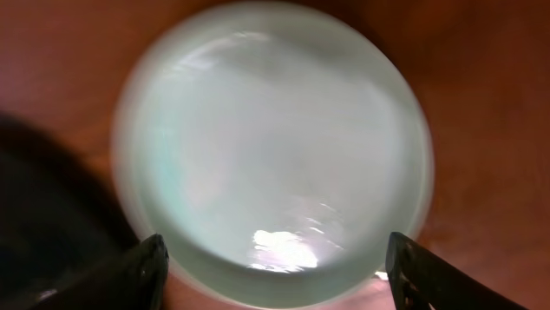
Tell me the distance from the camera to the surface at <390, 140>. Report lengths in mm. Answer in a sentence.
From the viewpoint of this photo, the surface at <390, 140> is 178 millimeters away.
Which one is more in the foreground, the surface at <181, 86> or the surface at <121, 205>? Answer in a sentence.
Out of the surface at <181, 86> and the surface at <121, 205>, closest to the camera is the surface at <181, 86>.
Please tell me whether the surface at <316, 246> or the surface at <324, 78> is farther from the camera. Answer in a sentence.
Out of the surface at <316, 246> and the surface at <324, 78>, the one further from the camera is the surface at <316, 246>.
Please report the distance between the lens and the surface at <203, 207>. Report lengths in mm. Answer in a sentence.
From where the picture was taken, the surface at <203, 207> is about 206 millimeters away.
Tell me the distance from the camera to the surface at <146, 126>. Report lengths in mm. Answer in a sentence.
The estimated depth of the surface at <146, 126> from the camera is 194 millimeters.
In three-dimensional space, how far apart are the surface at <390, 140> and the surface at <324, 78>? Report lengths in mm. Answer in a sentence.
The surface at <324, 78> lies at a distance from the surface at <390, 140> of about 57 millimeters.
